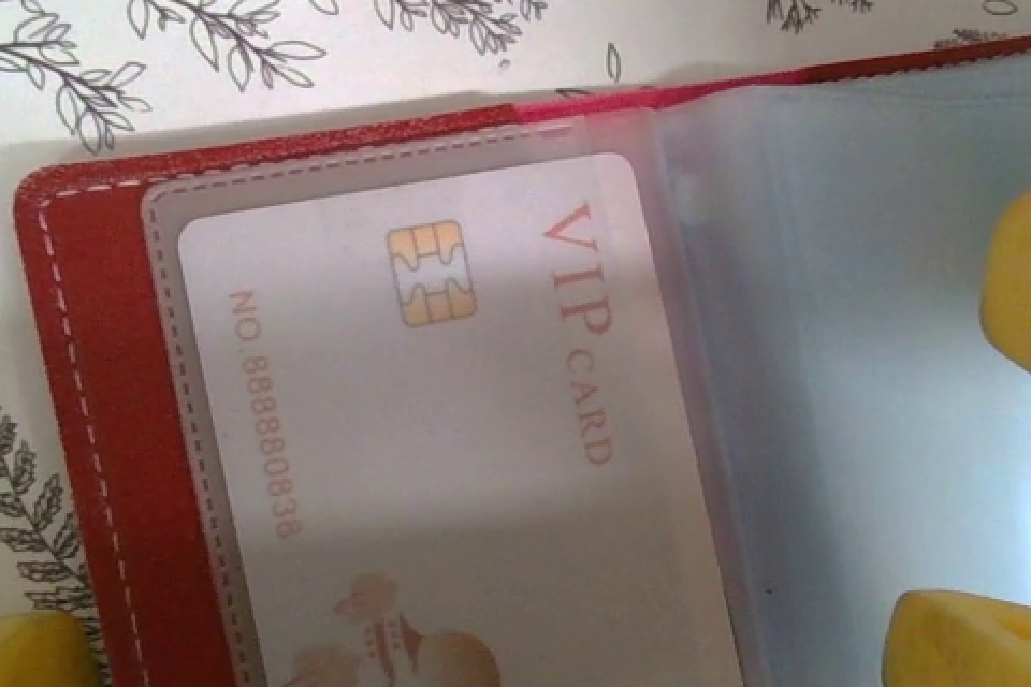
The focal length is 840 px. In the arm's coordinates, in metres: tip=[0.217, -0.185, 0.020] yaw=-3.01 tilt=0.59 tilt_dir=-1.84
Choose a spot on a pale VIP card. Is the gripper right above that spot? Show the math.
Pale VIP card: at (460, 520)
Spot straight below the gripper: (481, 632)
Gap right in the image ≈ -0.002 m
Gap up in the image ≈ 0.012 m
Image right, in the arm's axes = (cos(yaw), sin(yaw)) = (cos(-3.01), sin(-3.01)) = (-0.991, -0.131)
Image up, in the arm's axes = (-sin(yaw), cos(yaw)) = (0.131, -0.991)
Move = gap right × image right + gap up × image up = -0.002 × (-0.991, -0.131) + 0.012 × (0.131, -0.991) = (0.004, -0.012) m
Target = tip + move = (0.217, -0.185) + (0.004, -0.012) = (0.221, -0.197) m
Length of the move = √(0.004² + (-0.012)²) = 0.013 m
Lined up (within 0.02 m)? 0.013 < 0.02, so yes
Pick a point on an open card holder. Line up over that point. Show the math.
Open card holder: at (95, 456)
Spot straight below the gripper: (481, 632)
Gap right in the image ≈ -0.042 m
Gap up in the image ≈ 0.021 m
Image right, in the arm's axes = (cos(yaw), sin(yaw)) = (cos(-3.01), sin(-3.01)) = (-0.991, -0.131)
Image up, in the arm's axes = (-sin(yaw), cos(yaw)) = (0.131, -0.991)
Move = gap right × image right + gap up × image up = -0.042 × (-0.991, -0.131) + 0.021 × (0.131, -0.991) = (0.044, -0.015) m
Target = tip + move = (0.217, -0.185) + (0.044, -0.015) = (0.261, -0.200) m
Length of the move = √(0.044² + (-0.015)²) = 0.046 m
Already lined up (within 0.02 m)? 0.046 ≥ 0.02, so no
